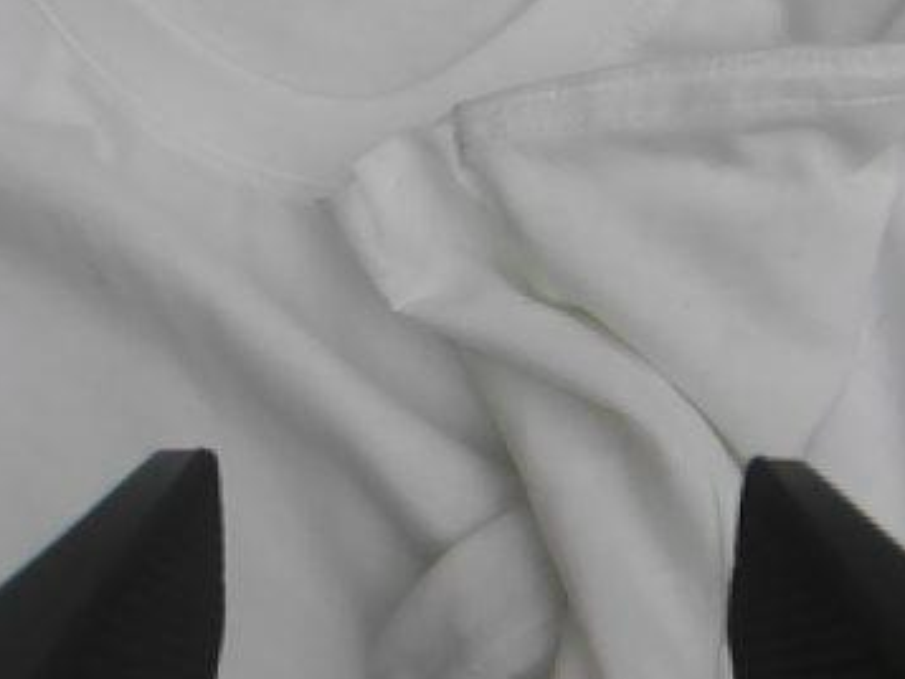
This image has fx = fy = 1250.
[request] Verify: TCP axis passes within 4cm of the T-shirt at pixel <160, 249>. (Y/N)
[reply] N
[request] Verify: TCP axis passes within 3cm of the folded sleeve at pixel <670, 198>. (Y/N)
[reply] N
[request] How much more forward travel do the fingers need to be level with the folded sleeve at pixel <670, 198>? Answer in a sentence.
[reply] The folded sleeve at pixel <670, 198> lies ahead of the gripper tips, along the gripper axis, by 13.7cm.
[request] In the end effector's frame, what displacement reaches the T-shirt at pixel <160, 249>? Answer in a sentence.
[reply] In gripper coordinates, the offset from the fingertips to the T-shirt at pixel <160, 249> is 7.1cm left, 3.6cm down and 16.2cm forward.
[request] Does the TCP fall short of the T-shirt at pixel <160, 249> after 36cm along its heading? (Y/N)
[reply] N
